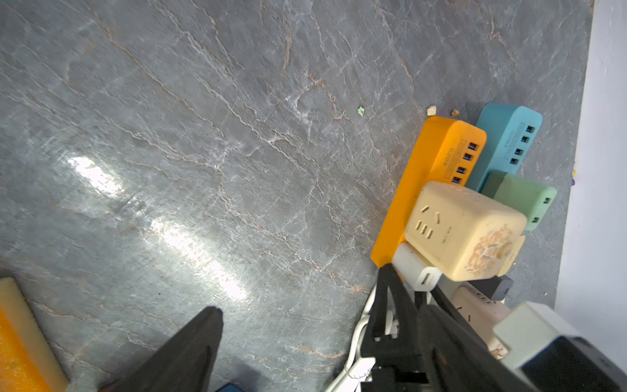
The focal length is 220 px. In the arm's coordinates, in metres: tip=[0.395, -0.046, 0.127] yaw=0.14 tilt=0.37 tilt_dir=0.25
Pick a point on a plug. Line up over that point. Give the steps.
Plug: at (462, 229)
Spot straight below the gripper: (268, 202)
Gap right in the picture ≈ 0.125 m
Gap up in the picture ≈ -0.004 m
Picture right, in the arm's axes = (cos(yaw), sin(yaw)) = (cos(0.14), sin(0.14)) = (0.990, 0.140)
Picture up, in the arm's axes = (-sin(yaw), cos(yaw)) = (-0.140, 0.990)
Move = gap right × picture right + gap up × picture up = 0.125 × (0.990, 0.140) + (-0.004) × (-0.140, 0.990) = (0.124, 0.014) m
New position = tip + move = (0.395, -0.046) + (0.124, 0.014) = (0.519, -0.032) m
Length of the move = √(0.124² + 0.014²) = 0.125 m
Lined up before moving (within 0.02 m)? 0.125 ≥ 0.02, so no
